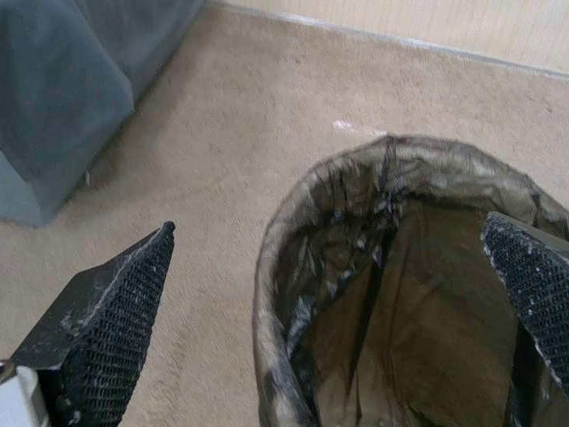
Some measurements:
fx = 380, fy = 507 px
The distance from the camera to the surface at (x=310, y=121) comes out to 0.816 meters.
Of the surface at (x=437, y=9) and the surface at (x=108, y=2), the shallower in depth is the surface at (x=108, y=2).
The surface at (x=220, y=381) is at a depth of 0.465 meters.
From the surface at (x=220, y=381) to the surface at (x=437, y=9) it is 0.992 meters.
